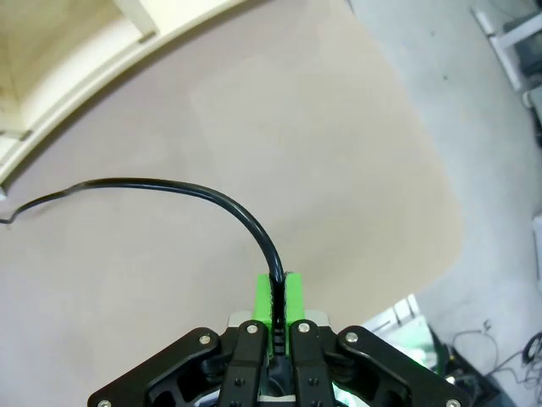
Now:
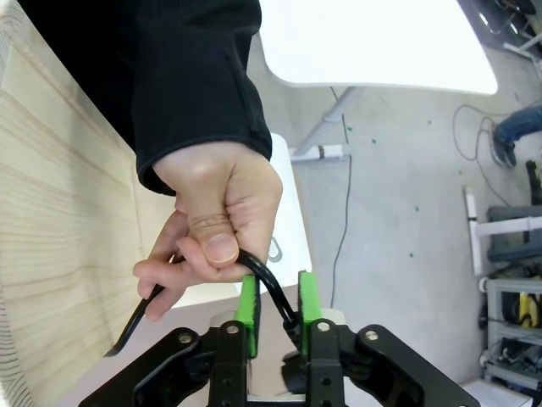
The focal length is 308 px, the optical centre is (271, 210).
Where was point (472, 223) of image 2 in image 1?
[492, 39]
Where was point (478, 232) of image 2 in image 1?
[502, 46]
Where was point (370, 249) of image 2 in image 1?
[402, 80]
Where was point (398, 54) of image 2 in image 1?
out of view
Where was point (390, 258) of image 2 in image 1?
[426, 84]
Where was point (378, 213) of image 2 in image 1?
[396, 44]
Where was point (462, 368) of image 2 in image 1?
[537, 192]
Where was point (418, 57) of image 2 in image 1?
out of view
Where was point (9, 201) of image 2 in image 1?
out of view
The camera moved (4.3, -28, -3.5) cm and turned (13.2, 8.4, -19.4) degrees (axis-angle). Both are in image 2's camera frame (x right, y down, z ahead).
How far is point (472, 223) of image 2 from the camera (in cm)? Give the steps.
Same point in image 1: (492, 39)
Lens distortion: too large to triangulate
Depth ~ 151.9 cm
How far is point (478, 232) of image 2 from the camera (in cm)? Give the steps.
Same point in image 1: (502, 46)
Lens distortion: too large to triangulate
Depth ~ 147.6 cm
